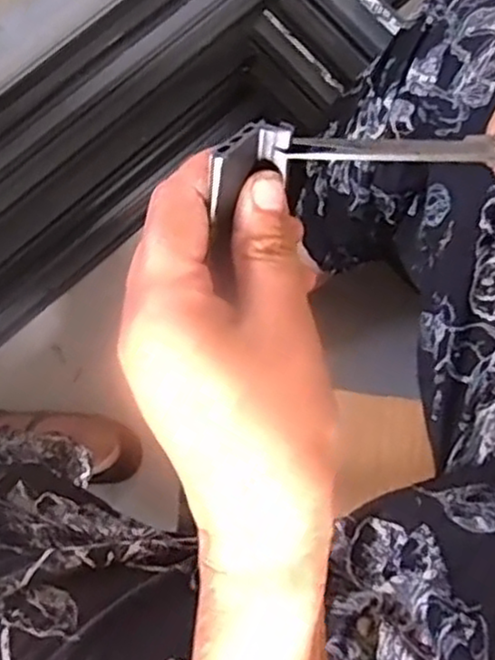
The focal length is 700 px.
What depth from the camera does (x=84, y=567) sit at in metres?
0.420

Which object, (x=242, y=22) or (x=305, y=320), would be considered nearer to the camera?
(x=305, y=320)

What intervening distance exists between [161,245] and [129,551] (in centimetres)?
28.4

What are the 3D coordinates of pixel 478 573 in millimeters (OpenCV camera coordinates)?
(123, 132, 433)

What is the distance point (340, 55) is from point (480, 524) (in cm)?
46.8

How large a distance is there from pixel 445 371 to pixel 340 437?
0.102 meters

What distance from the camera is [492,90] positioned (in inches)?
18.69

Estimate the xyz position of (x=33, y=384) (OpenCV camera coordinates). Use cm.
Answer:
(-29.9, 7.6, 94.7)

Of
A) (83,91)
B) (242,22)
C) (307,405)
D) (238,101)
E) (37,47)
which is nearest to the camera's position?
(307,405)

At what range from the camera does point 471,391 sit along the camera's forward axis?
1.673 ft

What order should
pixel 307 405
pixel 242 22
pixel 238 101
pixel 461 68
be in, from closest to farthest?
pixel 307 405
pixel 461 68
pixel 242 22
pixel 238 101

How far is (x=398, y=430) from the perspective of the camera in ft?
1.941

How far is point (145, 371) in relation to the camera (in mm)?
230

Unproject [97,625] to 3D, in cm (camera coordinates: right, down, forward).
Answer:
(-8.4, 15.9, 39.2)

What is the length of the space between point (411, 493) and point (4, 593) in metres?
0.257

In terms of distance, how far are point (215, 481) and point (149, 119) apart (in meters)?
0.610

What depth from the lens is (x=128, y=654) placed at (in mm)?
392

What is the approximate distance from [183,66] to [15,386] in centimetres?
49.2

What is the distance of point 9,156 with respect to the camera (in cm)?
62.5

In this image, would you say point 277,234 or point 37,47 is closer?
point 277,234

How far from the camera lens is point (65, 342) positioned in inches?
37.57

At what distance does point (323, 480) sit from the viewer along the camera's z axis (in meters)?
0.222

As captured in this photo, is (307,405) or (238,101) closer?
(307,405)
